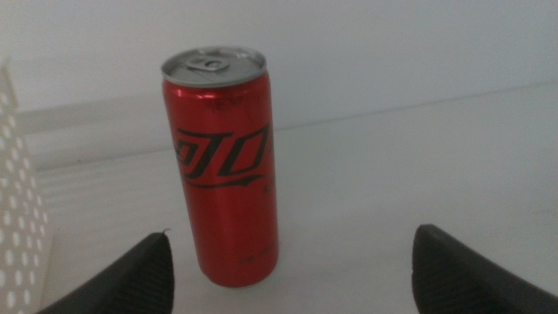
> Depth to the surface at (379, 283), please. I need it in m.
0.265 meters
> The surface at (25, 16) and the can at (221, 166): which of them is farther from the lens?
the surface at (25, 16)
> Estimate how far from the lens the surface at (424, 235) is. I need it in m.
0.108 meters
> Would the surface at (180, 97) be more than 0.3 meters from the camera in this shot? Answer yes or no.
no
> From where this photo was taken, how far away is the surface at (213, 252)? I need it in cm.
24.6 centimeters
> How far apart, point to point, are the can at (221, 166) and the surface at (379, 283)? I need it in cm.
14.0 centimeters
